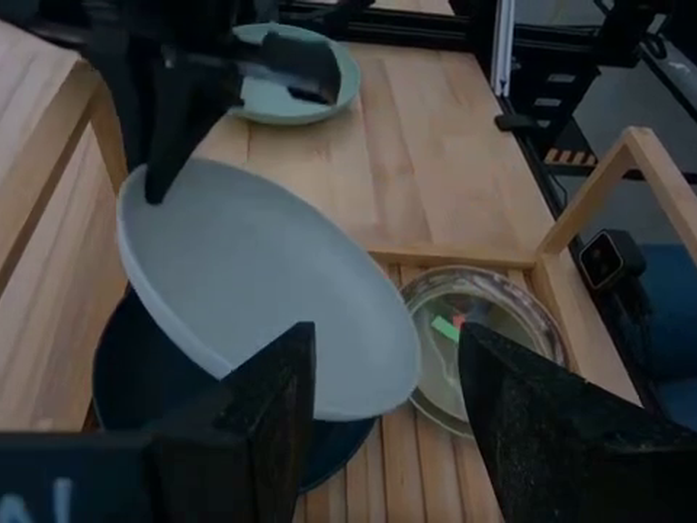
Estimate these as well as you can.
<question>Does the point at (517, 301) or the point at (156, 153) sit farther from the camera?</question>
<answer>The point at (517, 301)</answer>
<question>Find a mint green plate and give the pixel.</question>
<answer>(278, 103)</answer>
<question>Compute the depth of the point at (391, 311) in camera coordinates. Give it in m.</question>
<answer>Around 0.309 m</answer>
